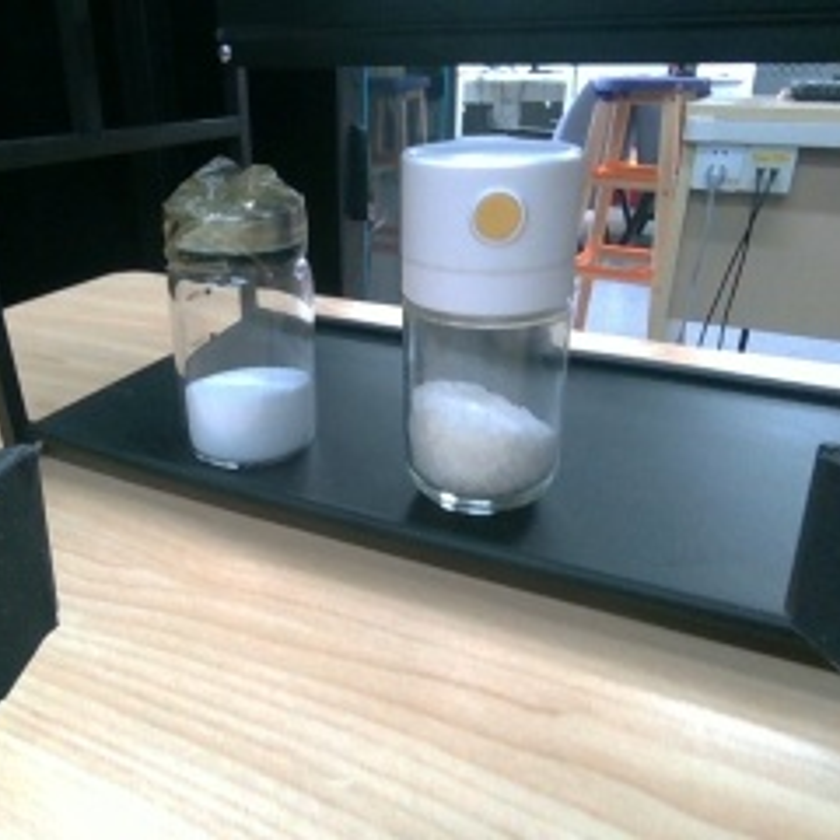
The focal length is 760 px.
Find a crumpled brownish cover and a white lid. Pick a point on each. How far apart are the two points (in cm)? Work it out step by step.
Crumpled brownish cover: at (236, 215), depth: about 27.9 cm
White lid: at (491, 260), depth: about 23.5 cm
Difference in the image plane: about 9.0 cm
Depth difference = 27.9 - 23.5 = 4.4 cm
Distance = sqrt(difference in the image plane^2 + depth difference^2) = sqrt(9.0^2 + 4.4^2) = 10.0 cm
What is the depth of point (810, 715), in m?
0.211
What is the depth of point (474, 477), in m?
0.276
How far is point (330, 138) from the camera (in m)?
1.412
